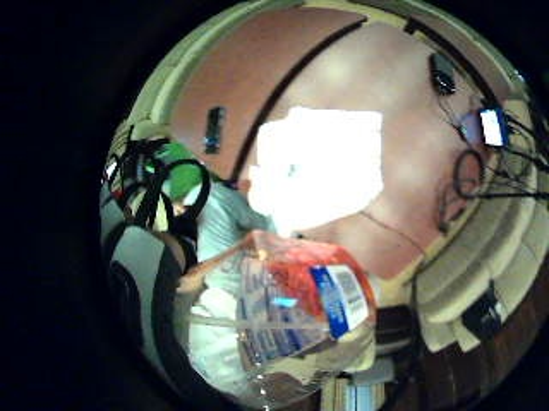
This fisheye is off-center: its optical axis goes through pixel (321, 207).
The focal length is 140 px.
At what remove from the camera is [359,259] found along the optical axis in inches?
15.57

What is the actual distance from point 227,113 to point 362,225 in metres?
0.509

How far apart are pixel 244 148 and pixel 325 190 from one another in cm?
25.7

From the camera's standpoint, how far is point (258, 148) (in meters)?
0.322

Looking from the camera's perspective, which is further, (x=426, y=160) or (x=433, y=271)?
(x=433, y=271)

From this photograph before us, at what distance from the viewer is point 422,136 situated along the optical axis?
26.3cm

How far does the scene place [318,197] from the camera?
330mm

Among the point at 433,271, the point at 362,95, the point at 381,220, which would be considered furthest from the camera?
the point at 433,271

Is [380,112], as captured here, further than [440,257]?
No

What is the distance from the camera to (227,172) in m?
0.349

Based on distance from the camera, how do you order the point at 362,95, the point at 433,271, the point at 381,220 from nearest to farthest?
1. the point at 362,95
2. the point at 381,220
3. the point at 433,271

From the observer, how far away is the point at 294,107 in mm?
277

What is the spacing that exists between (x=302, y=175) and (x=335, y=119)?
0.151 m

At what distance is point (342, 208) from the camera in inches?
13.17

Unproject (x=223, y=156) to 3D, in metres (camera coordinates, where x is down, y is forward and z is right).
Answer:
(-0.151, 0.334, -0.292)

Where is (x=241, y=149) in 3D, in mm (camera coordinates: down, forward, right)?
(-159, 326, -223)

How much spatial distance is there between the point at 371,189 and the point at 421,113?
24.9 cm

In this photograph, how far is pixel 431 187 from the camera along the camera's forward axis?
30.2 centimetres

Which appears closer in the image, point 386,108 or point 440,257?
point 386,108

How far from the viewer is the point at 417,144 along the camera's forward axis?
27.2 centimetres

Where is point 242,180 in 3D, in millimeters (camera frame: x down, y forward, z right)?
(-77, 363, -230)

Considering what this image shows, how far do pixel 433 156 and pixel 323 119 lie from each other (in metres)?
0.296

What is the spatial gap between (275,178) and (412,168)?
1.128ft
